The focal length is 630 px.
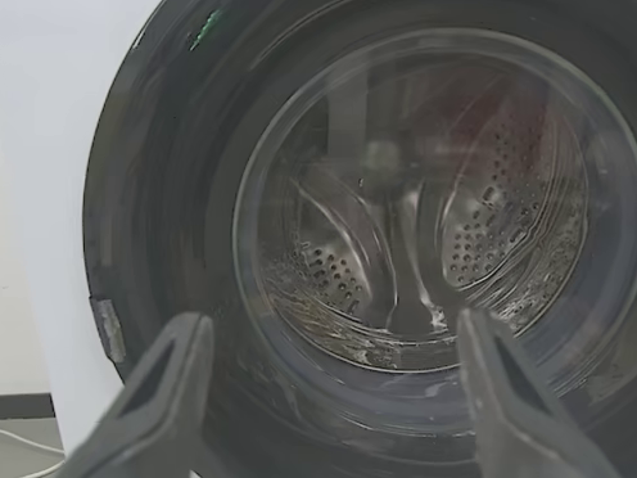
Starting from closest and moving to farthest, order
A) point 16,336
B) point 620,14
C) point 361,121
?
point 620,14 → point 361,121 → point 16,336

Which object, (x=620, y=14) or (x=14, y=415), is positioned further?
(x=14, y=415)

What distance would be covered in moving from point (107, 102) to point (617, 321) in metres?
0.399

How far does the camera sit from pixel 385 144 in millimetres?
468

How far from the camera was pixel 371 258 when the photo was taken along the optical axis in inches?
19.91

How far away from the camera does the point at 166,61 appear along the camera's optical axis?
0.396 meters

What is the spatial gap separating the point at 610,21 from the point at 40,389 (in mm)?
1087

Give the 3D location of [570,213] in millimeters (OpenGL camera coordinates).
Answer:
(199, 20, -490)

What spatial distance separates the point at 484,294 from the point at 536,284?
4.4 centimetres

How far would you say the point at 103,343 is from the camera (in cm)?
44.2

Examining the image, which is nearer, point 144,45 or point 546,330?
point 144,45

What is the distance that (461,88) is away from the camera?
445 millimetres

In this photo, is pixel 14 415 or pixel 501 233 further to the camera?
pixel 14 415

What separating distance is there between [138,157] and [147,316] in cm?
10.8

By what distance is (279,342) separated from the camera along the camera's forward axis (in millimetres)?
498

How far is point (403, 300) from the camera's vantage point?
1.701ft

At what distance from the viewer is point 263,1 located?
38.7 cm

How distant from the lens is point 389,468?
1.592 feet

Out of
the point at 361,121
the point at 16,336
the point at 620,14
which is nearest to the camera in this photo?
the point at 620,14

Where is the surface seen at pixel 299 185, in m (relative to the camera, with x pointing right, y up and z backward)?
(-0.014, 0.039, -0.472)

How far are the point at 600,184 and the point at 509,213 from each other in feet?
0.232

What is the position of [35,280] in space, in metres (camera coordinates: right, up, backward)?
(-0.204, -0.031, -0.460)

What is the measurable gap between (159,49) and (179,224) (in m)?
0.112
